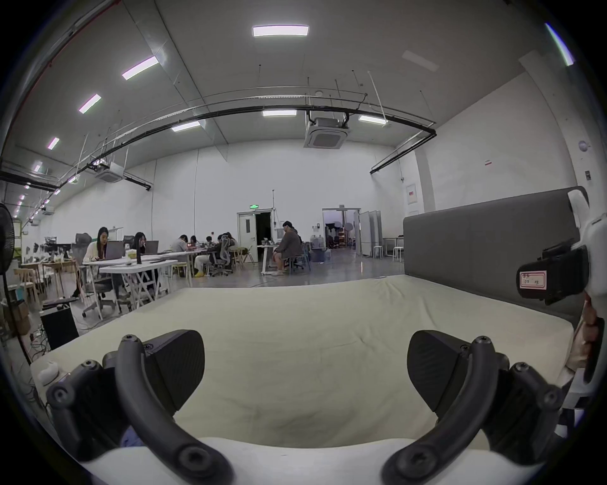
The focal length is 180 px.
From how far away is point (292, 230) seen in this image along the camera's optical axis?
14.208 ft

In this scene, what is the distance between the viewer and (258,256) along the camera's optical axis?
7272mm

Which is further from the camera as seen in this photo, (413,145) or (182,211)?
(182,211)

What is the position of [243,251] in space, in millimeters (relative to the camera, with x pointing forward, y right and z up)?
(6218, -2155, -314)

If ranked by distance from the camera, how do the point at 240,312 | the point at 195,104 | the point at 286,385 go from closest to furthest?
the point at 286,385
the point at 240,312
the point at 195,104

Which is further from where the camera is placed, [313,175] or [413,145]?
[313,175]

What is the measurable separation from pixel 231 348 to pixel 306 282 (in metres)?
3.270

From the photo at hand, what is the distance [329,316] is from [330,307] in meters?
0.119

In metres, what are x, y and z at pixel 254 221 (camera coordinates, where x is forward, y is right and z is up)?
(7.120, -2.011, 0.879)

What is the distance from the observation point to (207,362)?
1.411 ft

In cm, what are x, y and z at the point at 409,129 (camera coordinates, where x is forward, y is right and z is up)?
(590.6, 455.7, 492.8)

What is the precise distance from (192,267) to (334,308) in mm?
4708

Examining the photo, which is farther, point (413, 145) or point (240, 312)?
point (413, 145)

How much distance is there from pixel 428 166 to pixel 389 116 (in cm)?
481.6

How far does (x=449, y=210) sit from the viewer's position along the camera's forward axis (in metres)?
0.897

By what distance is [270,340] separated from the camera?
1.957 ft

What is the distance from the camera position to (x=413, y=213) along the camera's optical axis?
23.936 ft

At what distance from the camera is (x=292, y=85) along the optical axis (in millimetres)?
3858

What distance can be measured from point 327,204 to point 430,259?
658.5cm

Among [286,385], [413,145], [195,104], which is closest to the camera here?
[286,385]

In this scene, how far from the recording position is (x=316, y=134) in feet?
12.396

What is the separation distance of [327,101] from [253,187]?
14.404 feet

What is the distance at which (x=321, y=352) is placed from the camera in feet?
1.682
